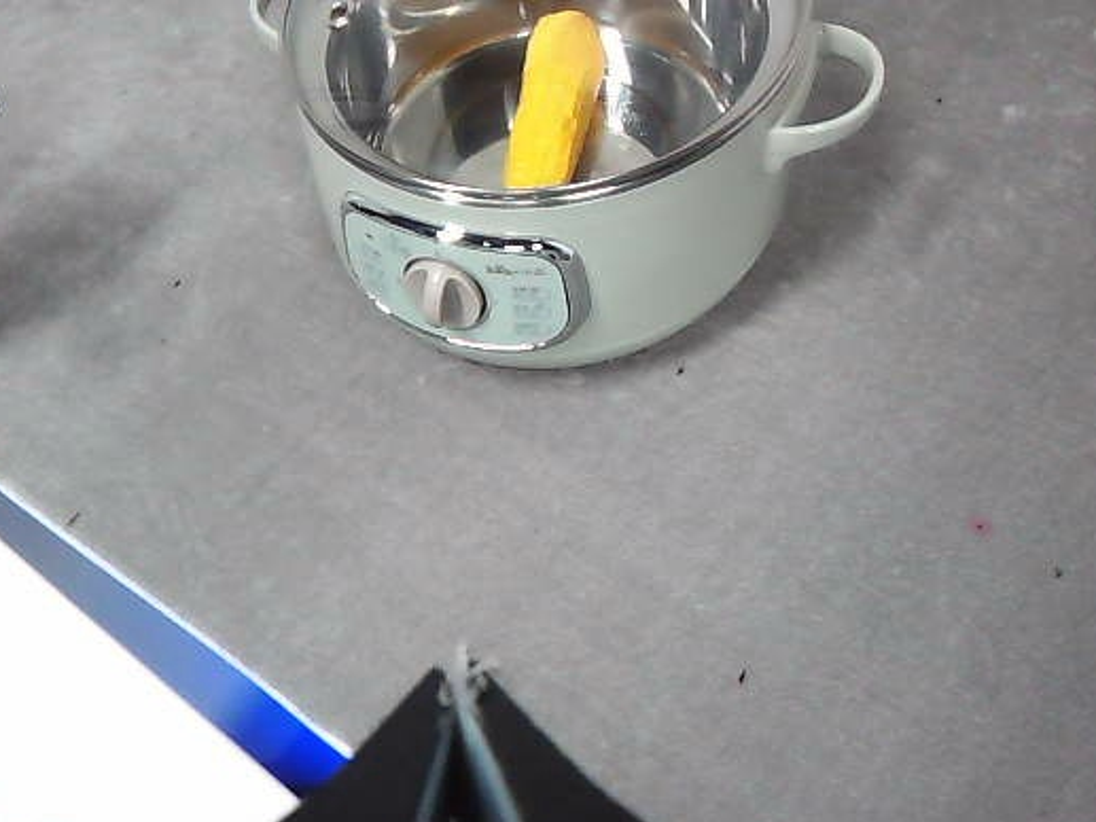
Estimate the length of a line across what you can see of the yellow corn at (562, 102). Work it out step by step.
Physical size: about 3.6 cm
Endpoints: (523, 95), (591, 108)
Apparent size = sqrt((591 - 523)^2 + (108 - 95)^2) = 69 px
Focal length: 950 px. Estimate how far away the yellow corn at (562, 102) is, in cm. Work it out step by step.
Depth = focal length * physical size / apparent size = 950 * 3.6 / 69 = 49.6 cm
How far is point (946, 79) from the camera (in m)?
0.563
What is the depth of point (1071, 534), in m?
0.436
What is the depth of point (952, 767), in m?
0.399
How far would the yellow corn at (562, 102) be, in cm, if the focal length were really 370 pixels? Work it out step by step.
Depth = focal length * physical size / apparent size = 370 * 3.6 / 69 = 19.3 cm
